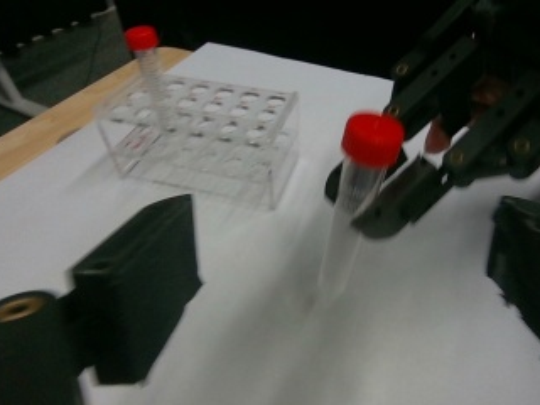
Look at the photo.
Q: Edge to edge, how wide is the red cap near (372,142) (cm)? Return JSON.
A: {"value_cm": 2.1}
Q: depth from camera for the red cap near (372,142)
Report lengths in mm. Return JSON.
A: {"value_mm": 125}
